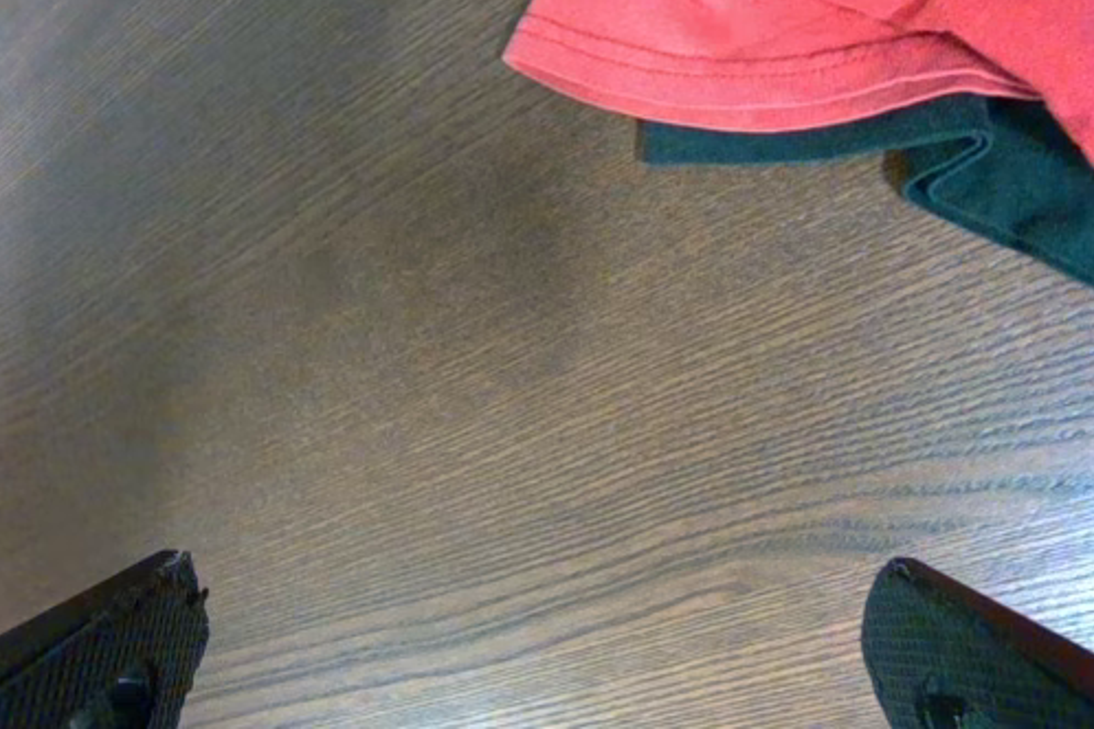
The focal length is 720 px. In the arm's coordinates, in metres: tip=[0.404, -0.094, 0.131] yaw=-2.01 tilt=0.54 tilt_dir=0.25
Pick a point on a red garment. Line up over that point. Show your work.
Red garment: at (871, 16)
Where the gripper would land: (694, 435)
Offset right in the picture ≈ 0.049 m
Offset up in the picture ≈ 0.119 m
Picture right, in the arm's axes = (cos(yaw), sin(yaw)) = (cos(-2.01), sin(-2.01)) = (-0.425, -0.905)
Picture up, in the arm's axes = (-sin(yaw), cos(yaw)) = (0.905, -0.425)
Move = offset right · picture right + offset up · picture up = 0.049 · (-0.425, -0.905) + 0.119 · (0.905, -0.425) = (0.087, -0.095) m
Goal = tip + move = (0.404, -0.094) + (0.087, -0.095) = (0.491, -0.189) m
Distance to move = √(0.087² + (-0.095)²) = 0.129 m
Lined up before moving (within 0.02 m)? 0.129 ≥ 0.02, so no
